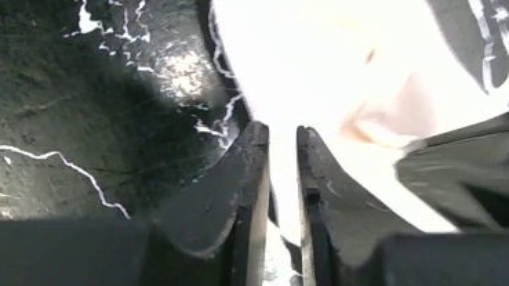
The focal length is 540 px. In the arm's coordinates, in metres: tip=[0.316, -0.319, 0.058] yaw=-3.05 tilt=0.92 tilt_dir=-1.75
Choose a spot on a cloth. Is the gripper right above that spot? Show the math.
Cloth: pixel (348, 58)
Spot straight below the gripper: (243, 125)
Error right in the picture ≈ 0.029 m
Error up in the picture ≈ 0.024 m
Picture right, in the arm's axes = (cos(yaw), sin(yaw)) = (cos(-3.05), sin(-3.05)) = (-0.996, -0.091)
Picture up, in the arm's axes = (-sin(yaw), cos(yaw)) = (0.091, -0.996)
Move = error right × picture right + error up × picture up = 0.029 × (-0.996, -0.091) + 0.024 × (0.091, -0.996) = (-0.027, -0.027) m
Target = tip + move = (0.316, -0.319) + (-0.027, -0.027) = (0.289, -0.346) m
Length of the move = √((-0.027)² + (-0.027)²) = 0.038 m
Lined up (within 0.02 m)? 0.038 ≥ 0.02, so no
